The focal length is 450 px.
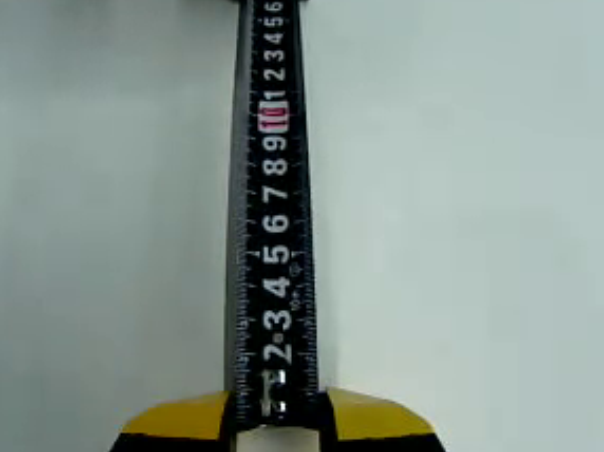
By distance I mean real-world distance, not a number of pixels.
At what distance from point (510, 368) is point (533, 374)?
0.034ft

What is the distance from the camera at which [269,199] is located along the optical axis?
132 mm

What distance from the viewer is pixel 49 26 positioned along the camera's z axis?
0.181 m

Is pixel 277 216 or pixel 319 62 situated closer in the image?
pixel 277 216

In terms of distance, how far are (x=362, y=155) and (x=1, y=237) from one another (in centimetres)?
14.0

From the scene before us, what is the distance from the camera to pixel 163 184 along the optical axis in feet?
0.504

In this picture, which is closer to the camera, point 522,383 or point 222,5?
point 522,383

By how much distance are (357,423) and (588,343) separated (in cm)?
10.5

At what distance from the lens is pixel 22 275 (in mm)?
137

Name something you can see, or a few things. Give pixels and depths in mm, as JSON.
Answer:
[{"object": "blade", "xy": [275, 195], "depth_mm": 133}]

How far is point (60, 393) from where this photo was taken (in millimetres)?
125

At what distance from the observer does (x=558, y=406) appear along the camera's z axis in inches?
5.23

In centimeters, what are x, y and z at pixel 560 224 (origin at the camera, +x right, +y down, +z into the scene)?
(10.3, 0.2, 15.8)

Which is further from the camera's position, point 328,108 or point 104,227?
point 328,108

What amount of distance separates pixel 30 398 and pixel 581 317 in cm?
19.7

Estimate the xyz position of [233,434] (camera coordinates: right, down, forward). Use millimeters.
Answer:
(-16, 52, 102)

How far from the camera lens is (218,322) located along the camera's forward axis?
0.138 meters

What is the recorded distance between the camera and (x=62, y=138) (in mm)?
158
